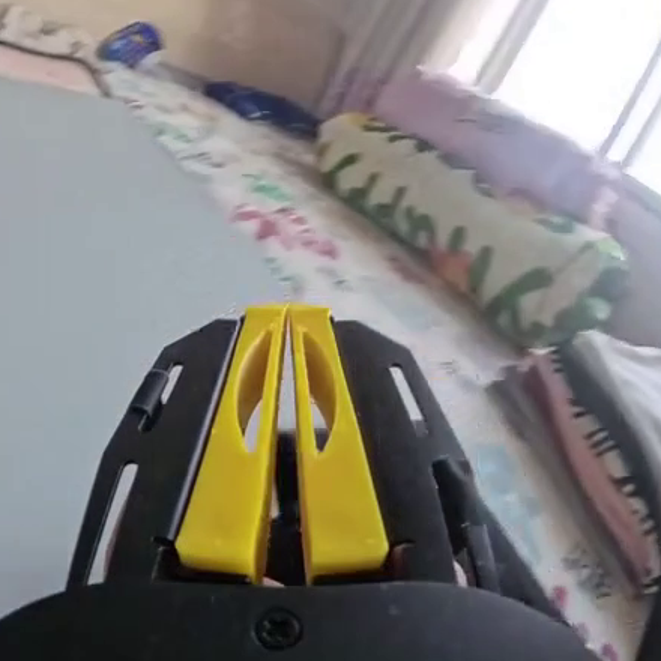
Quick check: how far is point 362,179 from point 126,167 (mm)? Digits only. 1206
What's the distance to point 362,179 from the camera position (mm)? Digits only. 2011
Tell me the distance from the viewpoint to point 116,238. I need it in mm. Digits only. 813
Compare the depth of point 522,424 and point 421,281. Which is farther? point 421,281
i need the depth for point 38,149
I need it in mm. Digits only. 938
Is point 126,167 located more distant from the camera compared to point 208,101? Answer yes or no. No.
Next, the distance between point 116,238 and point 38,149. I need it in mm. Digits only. 488
